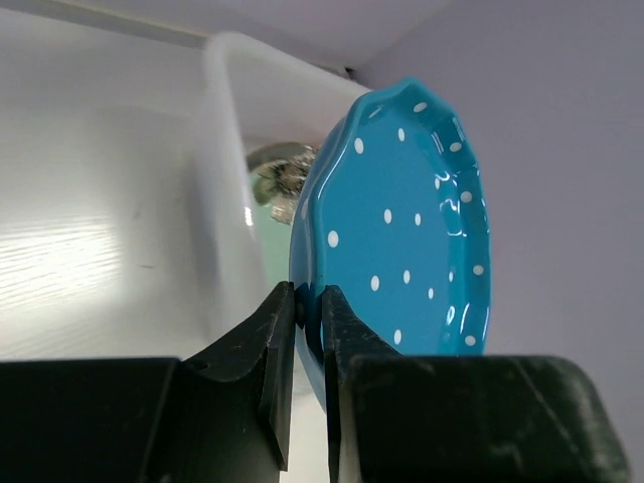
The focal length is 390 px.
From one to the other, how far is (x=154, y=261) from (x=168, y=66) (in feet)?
0.74

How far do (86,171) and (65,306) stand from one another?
0.389 feet

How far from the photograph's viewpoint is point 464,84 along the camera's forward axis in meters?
0.61

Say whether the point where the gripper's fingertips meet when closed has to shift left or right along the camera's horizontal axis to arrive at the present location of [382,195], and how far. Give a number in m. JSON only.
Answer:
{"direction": "right", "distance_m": 0.034}

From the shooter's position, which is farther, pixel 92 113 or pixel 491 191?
pixel 491 191

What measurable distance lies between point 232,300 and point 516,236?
465 mm

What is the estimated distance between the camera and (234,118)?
0.32 m

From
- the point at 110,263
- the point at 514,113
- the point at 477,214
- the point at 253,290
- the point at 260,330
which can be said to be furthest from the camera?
the point at 514,113

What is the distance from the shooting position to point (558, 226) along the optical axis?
0.56 m

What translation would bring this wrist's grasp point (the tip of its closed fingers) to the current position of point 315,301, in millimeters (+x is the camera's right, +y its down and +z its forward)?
(3, 2, -19)

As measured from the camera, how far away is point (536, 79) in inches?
21.52

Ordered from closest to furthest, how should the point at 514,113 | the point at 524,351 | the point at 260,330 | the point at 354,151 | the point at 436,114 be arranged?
1. the point at 260,330
2. the point at 354,151
3. the point at 436,114
4. the point at 514,113
5. the point at 524,351

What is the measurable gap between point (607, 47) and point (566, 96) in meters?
0.07

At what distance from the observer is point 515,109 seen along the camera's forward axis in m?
0.57

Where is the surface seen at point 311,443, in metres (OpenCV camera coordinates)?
(-0.015, 0.225, 0.449)

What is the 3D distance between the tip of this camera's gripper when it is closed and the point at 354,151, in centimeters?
6.7

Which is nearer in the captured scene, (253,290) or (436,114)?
(436,114)

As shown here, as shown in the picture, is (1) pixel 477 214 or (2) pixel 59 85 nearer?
(1) pixel 477 214

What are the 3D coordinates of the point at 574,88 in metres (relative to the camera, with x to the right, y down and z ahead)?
(0.333, -0.213, 0.520)

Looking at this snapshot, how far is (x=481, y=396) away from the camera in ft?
0.10

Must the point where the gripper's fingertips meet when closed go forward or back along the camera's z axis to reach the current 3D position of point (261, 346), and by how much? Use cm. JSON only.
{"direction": "back", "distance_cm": 6.4}

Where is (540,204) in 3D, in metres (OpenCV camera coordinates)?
(0.317, -0.062, 0.573)

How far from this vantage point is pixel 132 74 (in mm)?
400

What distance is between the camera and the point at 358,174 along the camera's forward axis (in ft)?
0.58

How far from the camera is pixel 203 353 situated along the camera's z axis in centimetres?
8.2

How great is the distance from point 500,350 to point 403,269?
0.54 metres

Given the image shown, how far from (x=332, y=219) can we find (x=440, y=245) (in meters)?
0.10
